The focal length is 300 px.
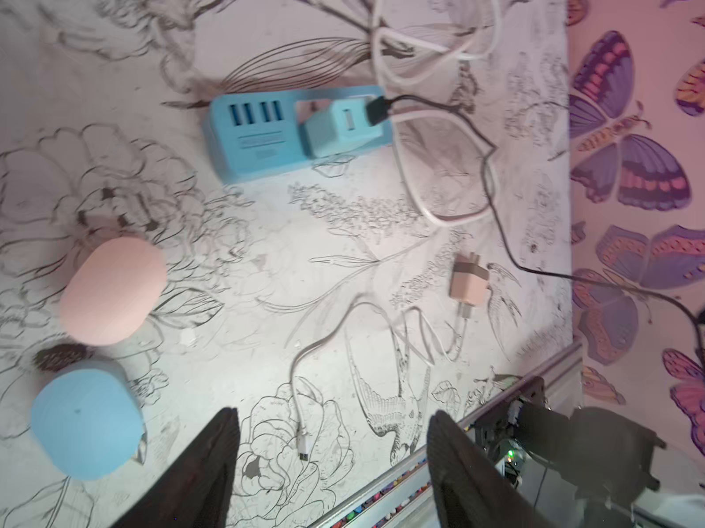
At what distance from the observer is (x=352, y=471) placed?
0.294 meters

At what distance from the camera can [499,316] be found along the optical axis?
1.506ft

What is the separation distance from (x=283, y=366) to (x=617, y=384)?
2.338 feet

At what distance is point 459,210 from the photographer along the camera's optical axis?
15.43 inches

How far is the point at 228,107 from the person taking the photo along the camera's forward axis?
185mm

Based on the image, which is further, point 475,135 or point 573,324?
point 573,324

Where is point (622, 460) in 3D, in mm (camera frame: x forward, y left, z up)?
(357, -303, -208)

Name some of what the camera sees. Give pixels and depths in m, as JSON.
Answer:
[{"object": "pink earbud case", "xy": [112, 291], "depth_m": 0.155}, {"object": "blue earbud case", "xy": [86, 418], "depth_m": 0.150}, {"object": "teal adapter", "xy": [343, 128], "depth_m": 0.185}, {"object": "black plug", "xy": [377, 109], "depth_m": 0.188}]

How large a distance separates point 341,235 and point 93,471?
0.727 ft

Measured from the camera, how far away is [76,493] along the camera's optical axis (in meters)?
0.167

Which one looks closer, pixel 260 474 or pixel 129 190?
pixel 129 190

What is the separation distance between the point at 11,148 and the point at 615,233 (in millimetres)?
827

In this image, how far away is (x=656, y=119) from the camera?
0.545 meters

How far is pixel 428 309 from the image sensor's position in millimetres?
357

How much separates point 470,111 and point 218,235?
14.27 inches

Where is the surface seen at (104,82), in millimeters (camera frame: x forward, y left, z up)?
(169, 150, 103)

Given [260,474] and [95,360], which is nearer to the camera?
[95,360]

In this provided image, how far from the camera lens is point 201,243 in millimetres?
205
